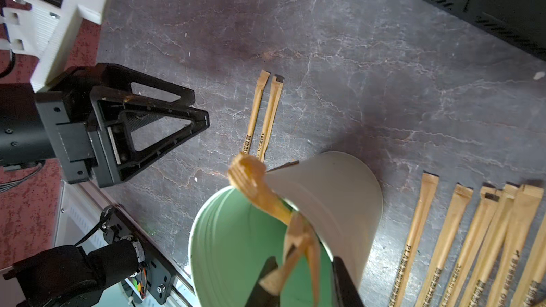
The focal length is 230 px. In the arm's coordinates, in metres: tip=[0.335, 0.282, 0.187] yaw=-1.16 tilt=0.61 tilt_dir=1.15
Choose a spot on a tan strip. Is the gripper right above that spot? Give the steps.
Tan strip: at (430, 180)
Spot straight below the gripper: (331, 244)
Error right in the image ≈ 0.054 m
Error up in the image ≈ 0.013 m
Image right, in the arm's axes = (cos(yaw), sin(yaw)) = (cos(-1.16), sin(-1.16)) = (0.399, -0.917)
Image up, in the arm's axes = (-sin(yaw), cos(yaw)) = (0.917, 0.399)
Move = error right · image right + error up · image up = 0.054 · (0.399, -0.917) + 0.013 · (0.917, 0.399) = (0.033, -0.044) m
Goal = tip + move = (0.335, 0.282) + (0.033, -0.044) = (0.368, 0.238) m
Distance to move = √(0.033² + (-0.044)²) = 0.055 m
Lined up (within 0.02 m)? 0.055 ≥ 0.02, so no
